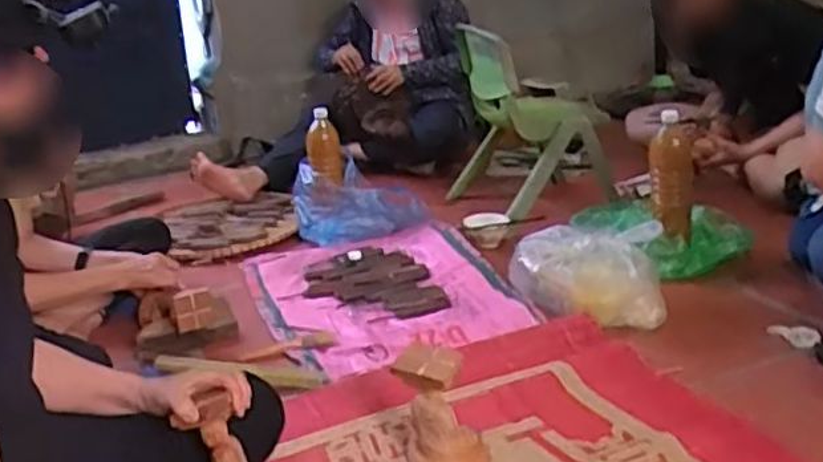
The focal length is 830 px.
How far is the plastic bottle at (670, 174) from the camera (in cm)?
179.4
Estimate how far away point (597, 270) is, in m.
1.562
